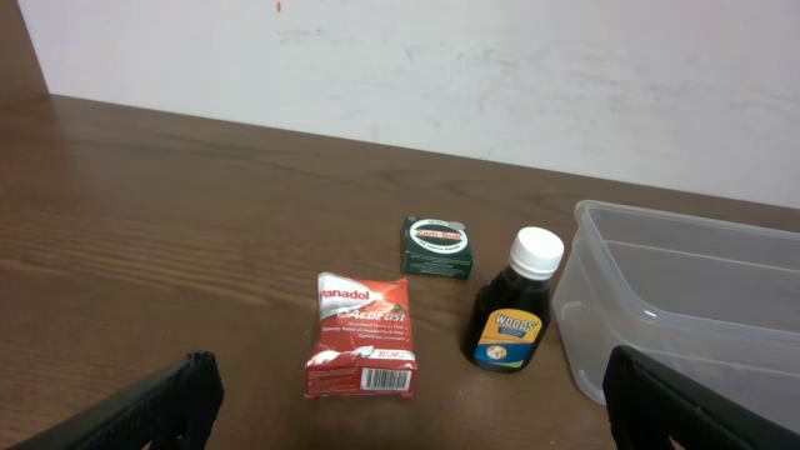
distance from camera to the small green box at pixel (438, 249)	37.0 centimeters.
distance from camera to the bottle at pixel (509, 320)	26.6 centimeters.
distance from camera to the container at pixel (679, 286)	36.2 centimeters.
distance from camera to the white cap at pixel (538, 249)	23.9 centimeters.
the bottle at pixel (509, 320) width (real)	4.5 centimeters.
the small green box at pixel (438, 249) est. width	6.4 centimeters.
